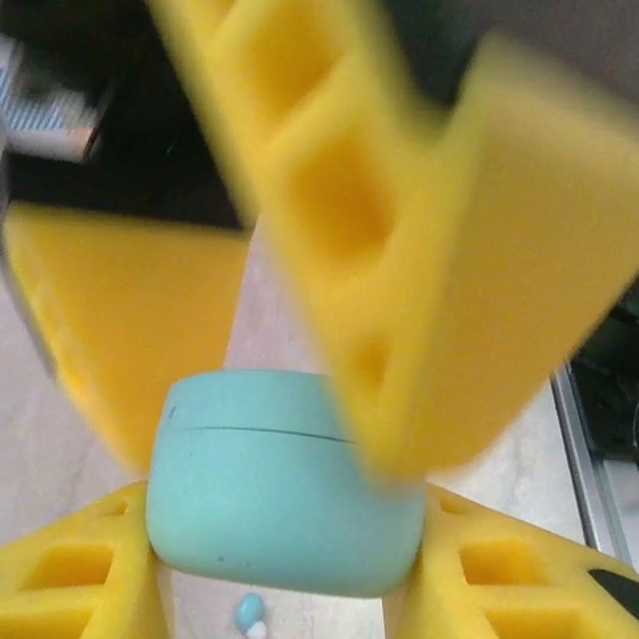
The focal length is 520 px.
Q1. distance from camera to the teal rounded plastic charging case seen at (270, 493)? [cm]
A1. 5.9 centimeters

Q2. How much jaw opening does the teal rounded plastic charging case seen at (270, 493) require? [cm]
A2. 2.5 centimeters

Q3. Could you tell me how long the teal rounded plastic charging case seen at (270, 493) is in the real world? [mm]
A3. 36 millimeters

